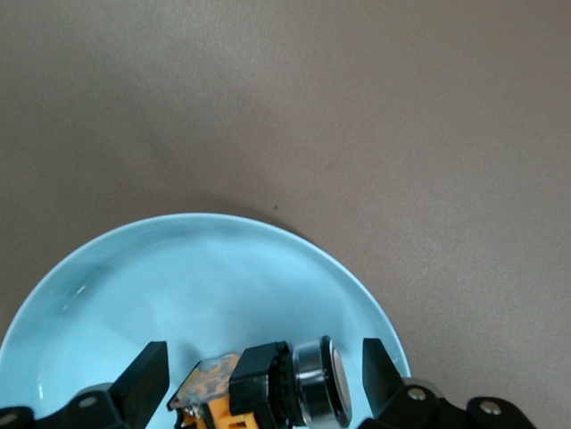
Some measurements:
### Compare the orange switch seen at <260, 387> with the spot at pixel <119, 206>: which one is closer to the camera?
orange switch seen at <260, 387>

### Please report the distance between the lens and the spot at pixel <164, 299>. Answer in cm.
17

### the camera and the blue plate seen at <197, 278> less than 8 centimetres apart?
No.

